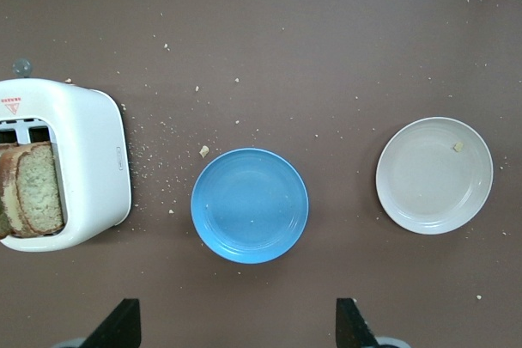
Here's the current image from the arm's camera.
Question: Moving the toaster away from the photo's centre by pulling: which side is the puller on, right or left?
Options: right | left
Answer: left

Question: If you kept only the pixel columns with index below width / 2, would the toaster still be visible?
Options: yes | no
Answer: yes

